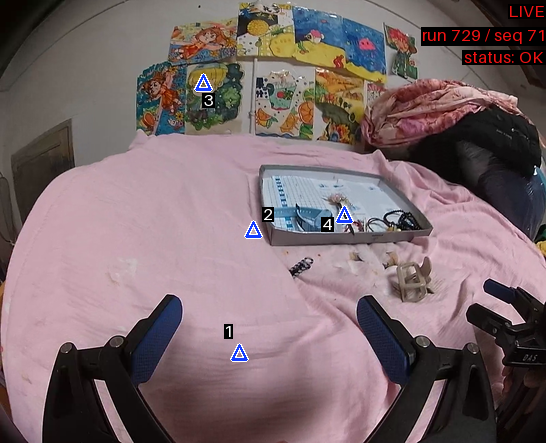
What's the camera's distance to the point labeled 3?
69.5 cm
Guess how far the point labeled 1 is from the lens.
14.5 cm
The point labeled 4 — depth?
37.9 cm
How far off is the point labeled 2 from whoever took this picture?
29.9 cm
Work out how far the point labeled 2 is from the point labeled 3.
81.9 cm
